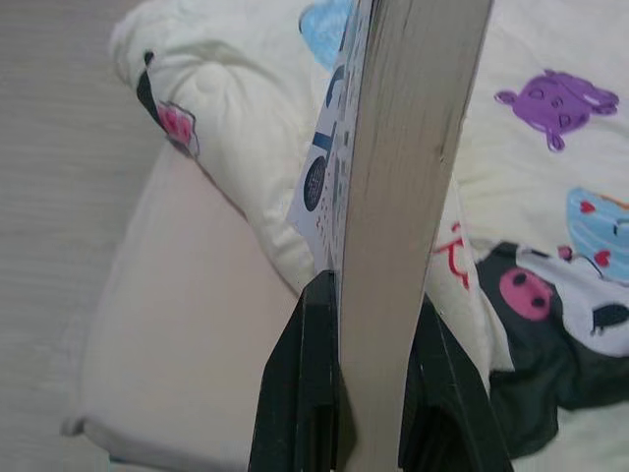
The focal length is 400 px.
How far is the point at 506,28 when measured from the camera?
1.588 ft

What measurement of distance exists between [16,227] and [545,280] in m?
1.10

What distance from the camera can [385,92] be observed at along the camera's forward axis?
6.1 cm

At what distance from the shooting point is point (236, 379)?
1.106 feet

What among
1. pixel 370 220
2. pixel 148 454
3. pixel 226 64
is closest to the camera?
pixel 370 220

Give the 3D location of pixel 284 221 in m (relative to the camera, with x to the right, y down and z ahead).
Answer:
(-0.026, -0.009, 0.333)

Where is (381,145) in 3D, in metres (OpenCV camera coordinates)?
(0.010, -0.014, 0.062)

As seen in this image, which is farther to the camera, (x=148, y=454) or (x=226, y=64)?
(x=226, y=64)

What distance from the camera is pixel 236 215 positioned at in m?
0.42

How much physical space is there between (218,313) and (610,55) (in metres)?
0.51

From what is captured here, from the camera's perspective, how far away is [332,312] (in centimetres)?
8.0

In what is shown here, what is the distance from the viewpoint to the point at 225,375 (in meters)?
0.34

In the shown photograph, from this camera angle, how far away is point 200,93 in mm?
398

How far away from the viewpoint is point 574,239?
0.32 metres

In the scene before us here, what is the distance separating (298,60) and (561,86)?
284mm

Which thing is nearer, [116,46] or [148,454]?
[148,454]

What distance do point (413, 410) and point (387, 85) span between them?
5.2 centimetres

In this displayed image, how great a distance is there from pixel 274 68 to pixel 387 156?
0.35 metres

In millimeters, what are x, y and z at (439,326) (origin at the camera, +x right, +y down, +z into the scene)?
(25, 19, 79)

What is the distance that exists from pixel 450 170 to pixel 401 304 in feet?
0.08

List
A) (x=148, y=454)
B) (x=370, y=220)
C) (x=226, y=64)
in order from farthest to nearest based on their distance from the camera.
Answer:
(x=226, y=64) > (x=148, y=454) > (x=370, y=220)

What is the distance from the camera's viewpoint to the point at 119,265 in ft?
1.33
